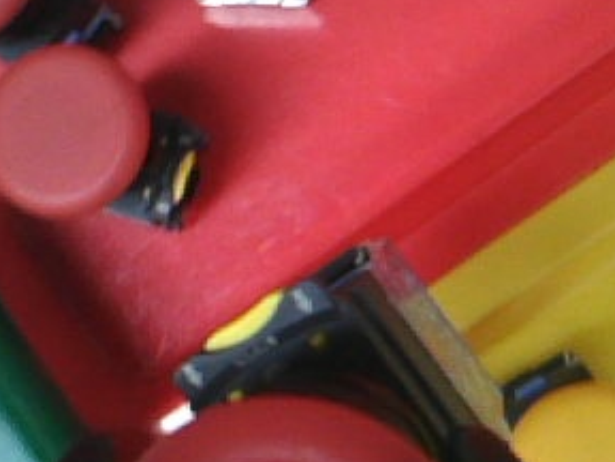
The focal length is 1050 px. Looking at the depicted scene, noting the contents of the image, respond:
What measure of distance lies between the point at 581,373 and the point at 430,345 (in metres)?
0.162

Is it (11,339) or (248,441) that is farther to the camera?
(11,339)

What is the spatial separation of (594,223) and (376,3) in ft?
0.292

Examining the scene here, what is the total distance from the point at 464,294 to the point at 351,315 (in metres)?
0.155

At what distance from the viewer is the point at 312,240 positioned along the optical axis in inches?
11.70

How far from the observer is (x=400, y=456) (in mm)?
91

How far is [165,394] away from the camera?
277 millimetres

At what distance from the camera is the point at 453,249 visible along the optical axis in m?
0.266

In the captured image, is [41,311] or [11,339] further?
[41,311]

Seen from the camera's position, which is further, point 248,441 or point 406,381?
point 406,381

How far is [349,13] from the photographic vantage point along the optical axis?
301 millimetres

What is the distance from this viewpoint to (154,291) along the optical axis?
0.985 ft

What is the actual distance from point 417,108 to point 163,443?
0.214 meters

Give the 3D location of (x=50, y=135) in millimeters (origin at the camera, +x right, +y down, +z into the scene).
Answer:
(-57, -21, 230)

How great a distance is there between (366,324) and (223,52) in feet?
0.662

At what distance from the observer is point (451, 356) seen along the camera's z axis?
13.0 cm

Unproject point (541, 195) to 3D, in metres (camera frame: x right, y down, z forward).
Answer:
(0.058, -0.009, 0.265)

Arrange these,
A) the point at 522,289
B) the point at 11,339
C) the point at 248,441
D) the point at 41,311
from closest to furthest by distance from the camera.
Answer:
1. the point at 248,441
2. the point at 11,339
3. the point at 522,289
4. the point at 41,311

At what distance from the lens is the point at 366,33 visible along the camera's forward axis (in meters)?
0.300

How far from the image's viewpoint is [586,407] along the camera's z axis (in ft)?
0.707

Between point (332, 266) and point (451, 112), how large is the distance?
0.181m

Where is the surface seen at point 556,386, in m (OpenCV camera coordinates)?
(0.063, 0.039, 0.267)

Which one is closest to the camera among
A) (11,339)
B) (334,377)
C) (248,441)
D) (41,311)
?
(248,441)
